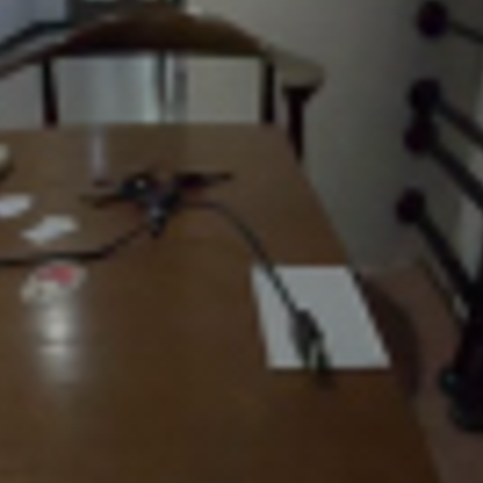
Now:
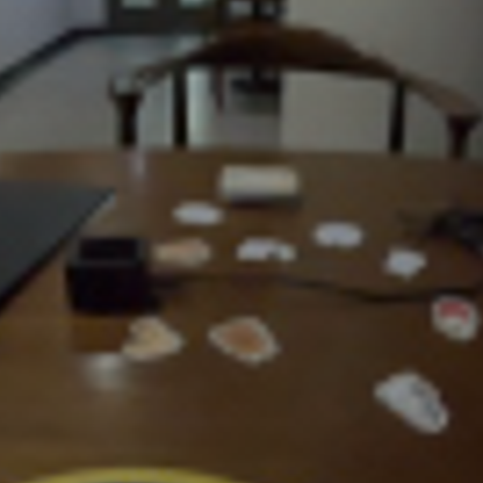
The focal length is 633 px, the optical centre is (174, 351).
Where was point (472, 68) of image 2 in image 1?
[360, 44]
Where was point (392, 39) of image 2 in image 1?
[277, 18]
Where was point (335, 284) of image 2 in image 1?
out of view
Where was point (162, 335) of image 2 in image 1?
out of view
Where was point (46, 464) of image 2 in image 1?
out of view
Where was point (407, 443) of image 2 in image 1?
out of view
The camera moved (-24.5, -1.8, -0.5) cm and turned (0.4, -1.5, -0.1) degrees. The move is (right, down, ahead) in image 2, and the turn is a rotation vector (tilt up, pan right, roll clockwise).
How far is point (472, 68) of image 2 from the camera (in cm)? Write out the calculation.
Match in image 1: (360, 44)
Lens distortion: too large to triangulate
Depth by eye ≈ 126.8 cm
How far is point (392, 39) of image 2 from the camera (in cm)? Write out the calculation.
Match in image 1: (277, 18)
Lens distortion: too large to triangulate
Depth by eye ≈ 132.3 cm
